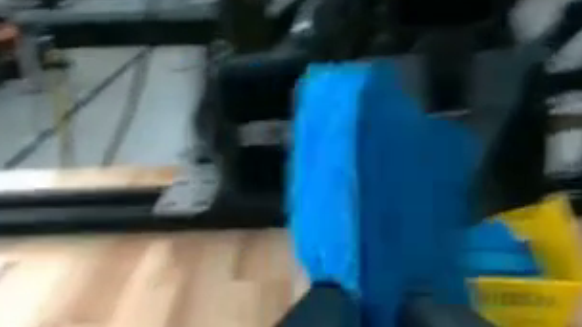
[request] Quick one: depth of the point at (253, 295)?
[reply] Estimated at 51.3 cm.
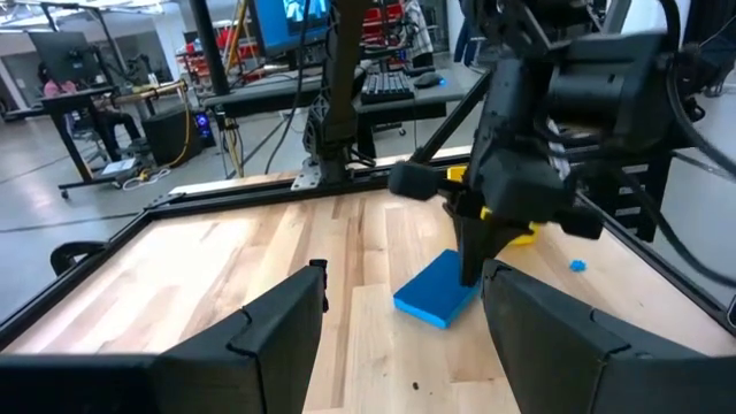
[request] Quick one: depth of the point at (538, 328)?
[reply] Estimated at 7.6 cm.
